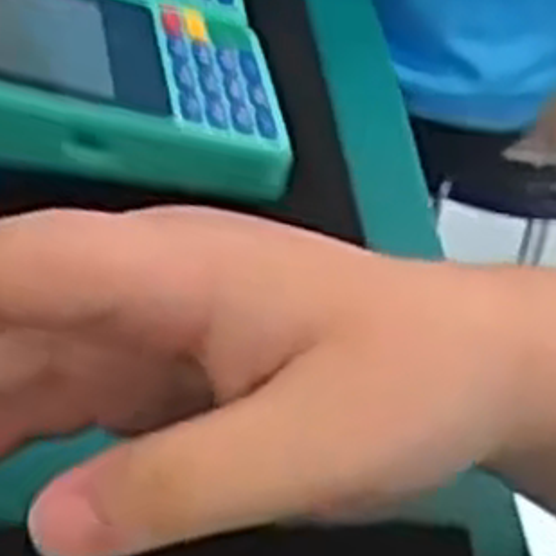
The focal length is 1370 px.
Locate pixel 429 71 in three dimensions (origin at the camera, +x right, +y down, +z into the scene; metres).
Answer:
(0.093, -0.128, 0.872)

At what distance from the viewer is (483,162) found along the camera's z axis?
984 millimetres

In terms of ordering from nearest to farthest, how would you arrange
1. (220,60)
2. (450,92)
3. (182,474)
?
(182,474) → (220,60) → (450,92)

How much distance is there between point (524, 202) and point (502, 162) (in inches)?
1.48

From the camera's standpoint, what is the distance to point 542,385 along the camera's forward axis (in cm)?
28.8

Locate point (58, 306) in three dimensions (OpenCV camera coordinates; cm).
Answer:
(-3.8, 0.5, 23.4)

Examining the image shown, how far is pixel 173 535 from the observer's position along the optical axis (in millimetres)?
239

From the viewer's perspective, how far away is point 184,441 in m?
0.238

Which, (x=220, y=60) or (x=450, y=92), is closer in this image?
(x=220, y=60)

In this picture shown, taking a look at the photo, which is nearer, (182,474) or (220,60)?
(182,474)

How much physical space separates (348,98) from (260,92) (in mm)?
435

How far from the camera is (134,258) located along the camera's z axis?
234 millimetres

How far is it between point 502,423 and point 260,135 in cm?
17.3

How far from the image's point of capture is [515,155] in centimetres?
99.4

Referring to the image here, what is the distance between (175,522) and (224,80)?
22.6cm

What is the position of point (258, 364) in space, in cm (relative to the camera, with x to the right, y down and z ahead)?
(-0.4, 1.5, 24.3)

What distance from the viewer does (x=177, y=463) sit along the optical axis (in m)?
0.238

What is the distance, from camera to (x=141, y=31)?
0.451 m

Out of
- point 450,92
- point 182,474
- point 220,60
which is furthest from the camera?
point 450,92

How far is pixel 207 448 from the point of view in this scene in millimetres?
238

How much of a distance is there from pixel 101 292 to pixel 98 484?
34mm

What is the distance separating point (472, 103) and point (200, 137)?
50.9 cm
